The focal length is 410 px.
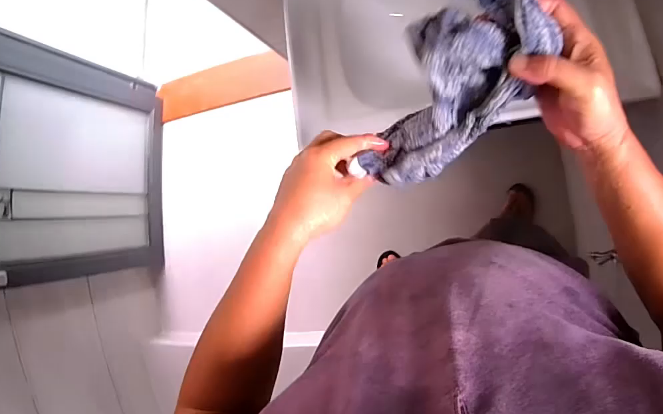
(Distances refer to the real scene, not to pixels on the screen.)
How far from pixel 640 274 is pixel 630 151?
0.122m

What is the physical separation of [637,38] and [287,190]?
60.2 centimetres

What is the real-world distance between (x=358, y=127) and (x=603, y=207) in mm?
418

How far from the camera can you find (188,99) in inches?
66.65

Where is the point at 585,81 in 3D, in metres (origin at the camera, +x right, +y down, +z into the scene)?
(0.187, -0.092, 0.252)

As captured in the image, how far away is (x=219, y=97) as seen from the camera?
172.1 cm

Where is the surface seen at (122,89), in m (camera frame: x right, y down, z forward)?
(-0.833, -0.434, 1.409)

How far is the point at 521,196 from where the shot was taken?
122.6 centimetres

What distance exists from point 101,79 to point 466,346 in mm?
1525

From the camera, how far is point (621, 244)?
0.313 m

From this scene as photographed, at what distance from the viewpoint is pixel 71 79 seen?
113.5 centimetres

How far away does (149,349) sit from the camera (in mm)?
1566

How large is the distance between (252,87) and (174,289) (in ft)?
3.114

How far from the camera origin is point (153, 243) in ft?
5.286

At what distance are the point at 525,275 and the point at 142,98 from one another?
1.620 metres

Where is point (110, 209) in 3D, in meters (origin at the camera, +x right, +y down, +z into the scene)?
(-0.824, 0.024, 1.366)

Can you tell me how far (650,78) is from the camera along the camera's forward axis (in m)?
0.488

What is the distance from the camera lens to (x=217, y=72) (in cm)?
170.0
